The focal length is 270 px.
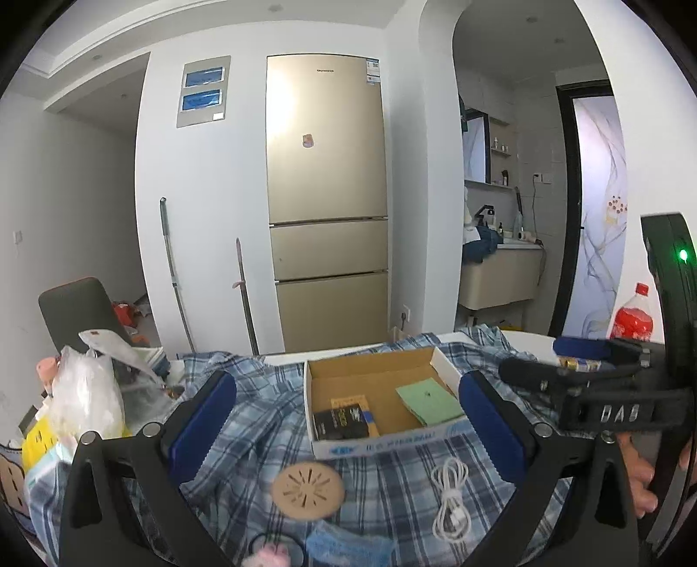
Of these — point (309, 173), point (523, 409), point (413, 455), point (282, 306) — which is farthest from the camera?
point (282, 306)

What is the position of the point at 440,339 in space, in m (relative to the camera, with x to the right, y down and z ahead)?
(0.217, 0.105, 0.600)

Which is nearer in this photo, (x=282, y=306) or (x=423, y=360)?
(x=423, y=360)

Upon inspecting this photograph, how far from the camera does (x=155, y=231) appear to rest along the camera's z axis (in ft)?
4.45

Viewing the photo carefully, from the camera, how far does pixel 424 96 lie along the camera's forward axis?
109.7 centimetres

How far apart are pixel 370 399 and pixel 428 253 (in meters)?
1.12

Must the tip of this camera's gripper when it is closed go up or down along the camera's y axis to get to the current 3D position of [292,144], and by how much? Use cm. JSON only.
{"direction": "up", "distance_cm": 66.3}

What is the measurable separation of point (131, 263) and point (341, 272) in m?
3.23

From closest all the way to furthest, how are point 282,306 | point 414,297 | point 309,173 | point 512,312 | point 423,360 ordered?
point 423,360, point 309,173, point 282,306, point 414,297, point 512,312

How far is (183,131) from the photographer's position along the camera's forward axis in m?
1.20

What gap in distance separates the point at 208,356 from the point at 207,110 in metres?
1.59

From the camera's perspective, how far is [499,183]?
1813 mm

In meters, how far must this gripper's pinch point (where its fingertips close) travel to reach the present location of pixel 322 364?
0.34

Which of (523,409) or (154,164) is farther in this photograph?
(154,164)

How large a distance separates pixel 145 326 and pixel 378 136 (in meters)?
2.83

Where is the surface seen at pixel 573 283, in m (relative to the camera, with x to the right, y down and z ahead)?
(1.721, -0.083, 1.512)

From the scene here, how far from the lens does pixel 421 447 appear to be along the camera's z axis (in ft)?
1.01

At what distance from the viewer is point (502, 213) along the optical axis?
1.90m

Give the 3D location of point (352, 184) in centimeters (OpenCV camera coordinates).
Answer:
(1.6, -47.7, 109.9)

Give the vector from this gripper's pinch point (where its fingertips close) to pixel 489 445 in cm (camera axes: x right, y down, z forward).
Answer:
(4.9, 1.8, -5.8)

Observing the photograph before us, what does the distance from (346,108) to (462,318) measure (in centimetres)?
175.4

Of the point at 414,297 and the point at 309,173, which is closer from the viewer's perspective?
the point at 309,173

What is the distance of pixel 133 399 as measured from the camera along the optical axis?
12.04 inches

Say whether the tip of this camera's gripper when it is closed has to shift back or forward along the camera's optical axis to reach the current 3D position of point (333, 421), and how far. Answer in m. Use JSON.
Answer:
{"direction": "forward", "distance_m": 0.183}

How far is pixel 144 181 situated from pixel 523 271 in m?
2.61

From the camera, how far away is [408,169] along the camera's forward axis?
4.717 ft

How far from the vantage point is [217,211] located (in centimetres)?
143.6
